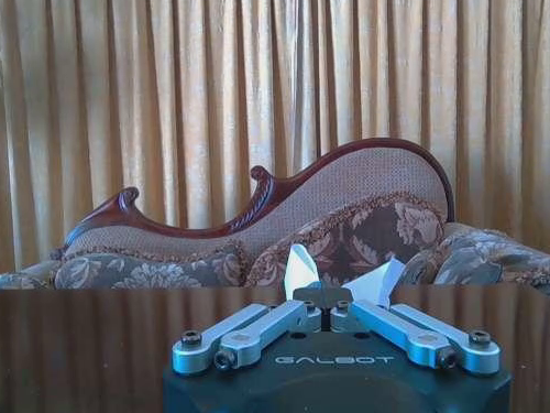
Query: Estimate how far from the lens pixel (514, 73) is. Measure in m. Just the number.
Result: 2.21
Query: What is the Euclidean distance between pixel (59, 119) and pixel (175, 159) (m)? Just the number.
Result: 0.68
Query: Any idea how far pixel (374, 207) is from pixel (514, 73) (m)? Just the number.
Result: 1.35
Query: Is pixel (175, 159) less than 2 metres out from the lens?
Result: no
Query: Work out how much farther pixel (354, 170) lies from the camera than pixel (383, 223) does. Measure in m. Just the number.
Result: 0.24
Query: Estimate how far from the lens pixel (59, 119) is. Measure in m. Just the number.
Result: 2.41
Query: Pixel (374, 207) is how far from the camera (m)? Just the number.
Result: 1.54
